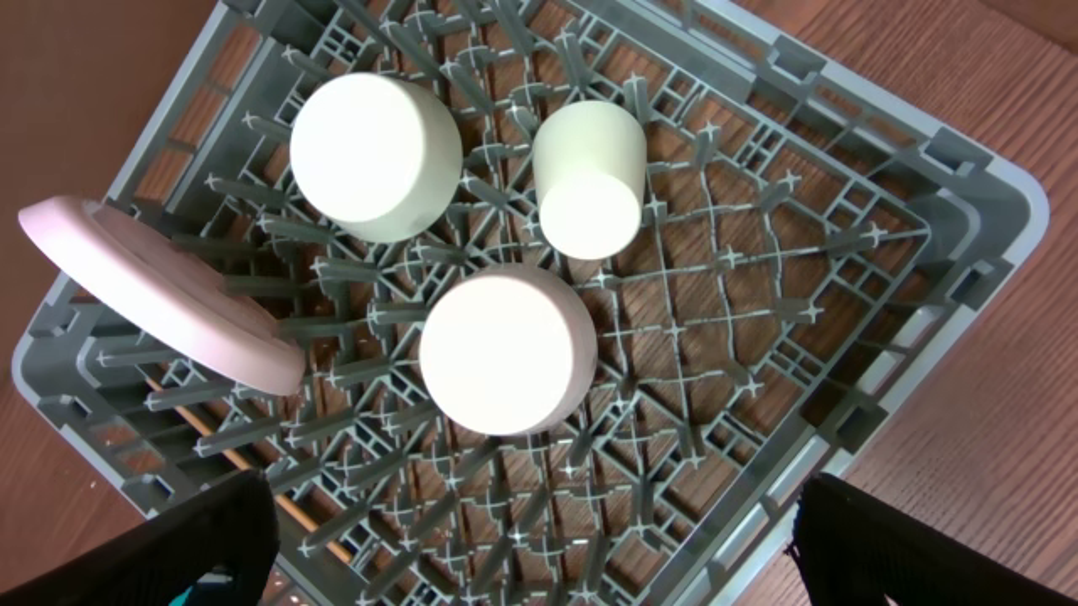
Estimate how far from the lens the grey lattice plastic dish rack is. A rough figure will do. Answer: It's about 38 cm away.
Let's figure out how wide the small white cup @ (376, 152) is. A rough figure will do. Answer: Somewhere near 11 cm.
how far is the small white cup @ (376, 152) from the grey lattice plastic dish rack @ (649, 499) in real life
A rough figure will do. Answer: The distance is about 30 cm.
